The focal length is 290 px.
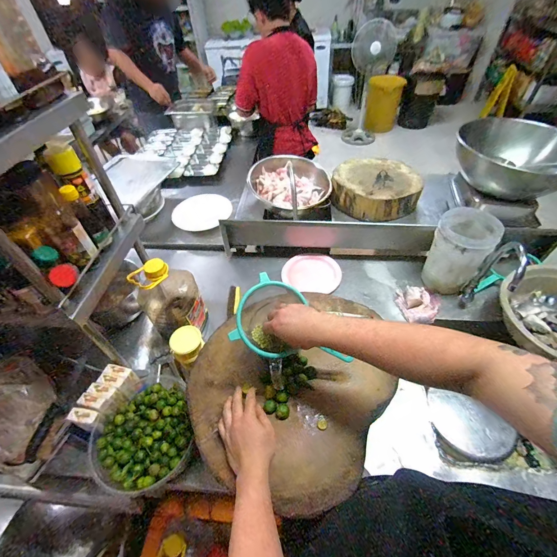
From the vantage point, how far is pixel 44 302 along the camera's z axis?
0.551 meters

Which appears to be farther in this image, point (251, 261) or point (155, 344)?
point (251, 261)

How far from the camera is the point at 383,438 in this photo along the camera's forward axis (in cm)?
70.3

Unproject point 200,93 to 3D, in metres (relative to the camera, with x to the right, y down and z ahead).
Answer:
(-0.650, -1.541, 2.378)

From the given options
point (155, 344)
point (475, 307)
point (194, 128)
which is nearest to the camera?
point (155, 344)

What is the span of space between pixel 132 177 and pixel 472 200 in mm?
1355

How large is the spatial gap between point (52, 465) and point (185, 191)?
1.188m

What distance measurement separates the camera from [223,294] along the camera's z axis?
1018 mm

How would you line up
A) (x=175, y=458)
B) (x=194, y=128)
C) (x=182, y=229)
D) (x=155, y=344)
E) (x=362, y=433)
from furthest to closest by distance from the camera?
(x=194, y=128) > (x=182, y=229) > (x=155, y=344) > (x=175, y=458) > (x=362, y=433)

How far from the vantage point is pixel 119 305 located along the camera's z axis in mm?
900

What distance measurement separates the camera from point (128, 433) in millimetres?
642

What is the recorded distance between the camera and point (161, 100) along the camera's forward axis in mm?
1782

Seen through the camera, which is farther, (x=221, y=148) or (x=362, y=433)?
(x=221, y=148)

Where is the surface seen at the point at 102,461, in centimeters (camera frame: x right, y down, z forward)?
(-36.9, 38.4, 59.9)

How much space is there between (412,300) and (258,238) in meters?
0.578

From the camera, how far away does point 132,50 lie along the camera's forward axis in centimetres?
181.6

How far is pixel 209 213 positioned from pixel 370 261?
681 mm

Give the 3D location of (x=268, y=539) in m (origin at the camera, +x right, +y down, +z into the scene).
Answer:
(-0.014, 0.355, 0.388)

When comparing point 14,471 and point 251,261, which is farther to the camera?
point 251,261

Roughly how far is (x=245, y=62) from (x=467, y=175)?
1.110 m

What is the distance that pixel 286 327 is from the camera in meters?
0.489

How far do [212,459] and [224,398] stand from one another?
108 millimetres

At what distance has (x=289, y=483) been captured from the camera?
19.35 inches
